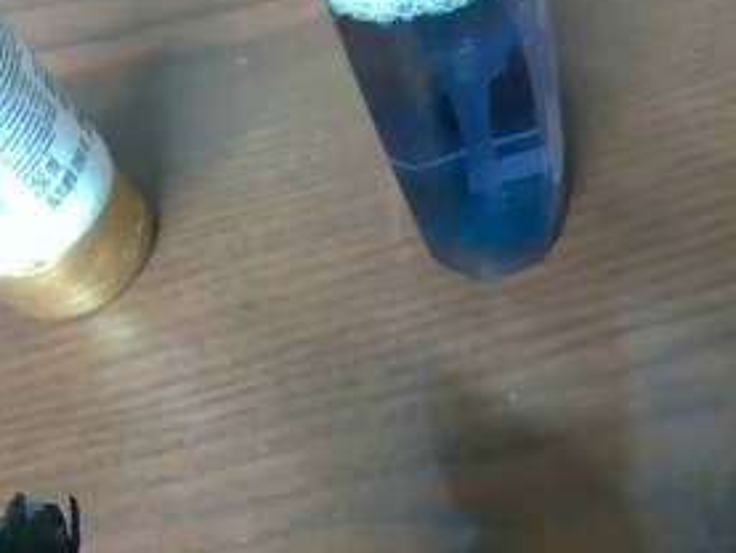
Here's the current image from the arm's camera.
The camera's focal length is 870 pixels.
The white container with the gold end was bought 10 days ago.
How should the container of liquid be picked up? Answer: Gently, around its sides, without squeezing hard.
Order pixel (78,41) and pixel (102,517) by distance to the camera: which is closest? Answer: pixel (102,517)
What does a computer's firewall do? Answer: It monitors network traffic and blocks connections that aren't allowed.
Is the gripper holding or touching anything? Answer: No, nothing in view appears to be held or touched by the gripper.
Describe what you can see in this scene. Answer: Two containers lie near the top and left of a brown wood-grain surface. One is see-through with dark blue liquid and some foam, and the other is white with printed text and a gold-coloured end. A small dark object pokes in at the bottom left corner.
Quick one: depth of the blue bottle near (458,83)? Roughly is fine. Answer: around 0.16 m
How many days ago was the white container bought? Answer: It was bought 10 days ago.
